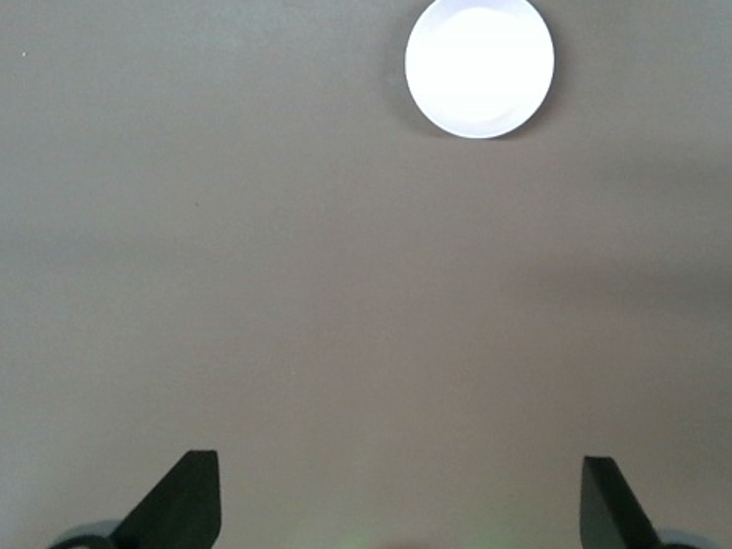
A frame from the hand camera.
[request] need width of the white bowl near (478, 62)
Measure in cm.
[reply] 12.4cm.
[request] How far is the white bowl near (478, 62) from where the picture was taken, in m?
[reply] 0.533m.
